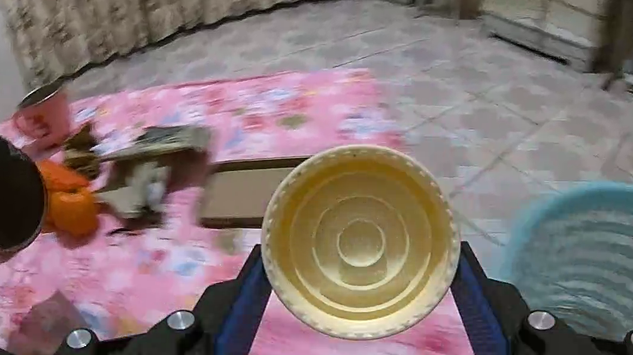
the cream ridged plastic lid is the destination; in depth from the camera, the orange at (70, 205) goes closer
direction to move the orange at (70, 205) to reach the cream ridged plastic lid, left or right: right
